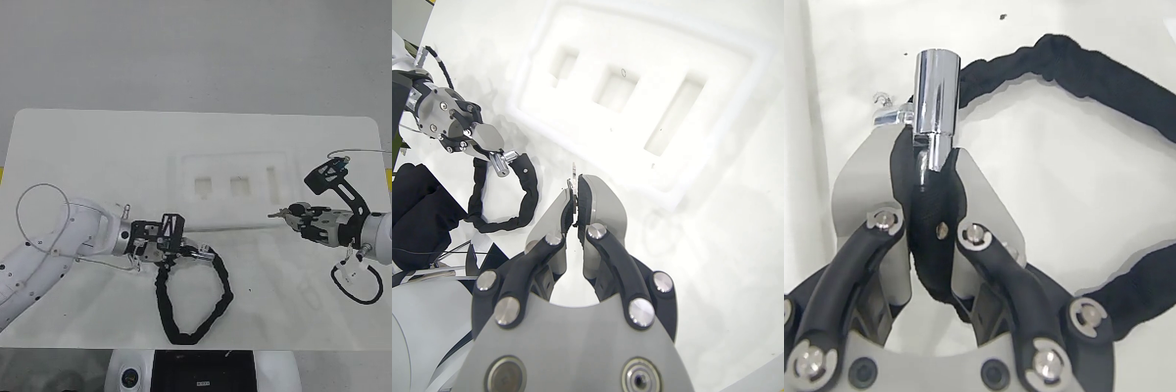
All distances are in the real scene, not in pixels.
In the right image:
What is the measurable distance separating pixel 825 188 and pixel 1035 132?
0.137m

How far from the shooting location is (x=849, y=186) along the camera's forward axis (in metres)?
0.091

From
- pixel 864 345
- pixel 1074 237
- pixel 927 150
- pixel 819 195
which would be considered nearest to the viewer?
pixel 864 345

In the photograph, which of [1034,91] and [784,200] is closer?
[784,200]

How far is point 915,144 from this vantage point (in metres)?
0.117

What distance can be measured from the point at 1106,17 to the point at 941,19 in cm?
13.1

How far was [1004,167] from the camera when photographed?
0.644 ft

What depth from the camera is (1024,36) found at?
0.224 metres

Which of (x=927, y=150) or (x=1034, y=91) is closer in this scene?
(x=927, y=150)

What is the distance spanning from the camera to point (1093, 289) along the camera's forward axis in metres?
0.188

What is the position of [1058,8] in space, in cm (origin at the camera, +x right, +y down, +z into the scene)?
(6.3, -14.6, 23.5)

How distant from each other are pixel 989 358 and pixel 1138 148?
7.50 inches

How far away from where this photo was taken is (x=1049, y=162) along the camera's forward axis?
20.2 centimetres

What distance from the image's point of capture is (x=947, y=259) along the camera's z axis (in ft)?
0.360

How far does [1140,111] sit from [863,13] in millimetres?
204

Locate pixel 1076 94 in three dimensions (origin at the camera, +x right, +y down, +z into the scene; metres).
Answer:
(0.065, -0.069, 0.214)

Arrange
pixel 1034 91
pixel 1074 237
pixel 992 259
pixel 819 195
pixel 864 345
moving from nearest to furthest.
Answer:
pixel 864 345 < pixel 992 259 < pixel 819 195 < pixel 1074 237 < pixel 1034 91

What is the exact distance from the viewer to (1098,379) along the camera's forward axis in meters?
0.072

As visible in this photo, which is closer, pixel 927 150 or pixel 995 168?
pixel 927 150

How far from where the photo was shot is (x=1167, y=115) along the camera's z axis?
198 mm

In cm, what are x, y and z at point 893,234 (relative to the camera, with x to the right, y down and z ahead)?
(-2.3, 1.0, 8.1)

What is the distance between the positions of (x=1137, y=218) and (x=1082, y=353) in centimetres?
14.9

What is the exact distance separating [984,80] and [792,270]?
0.147 meters
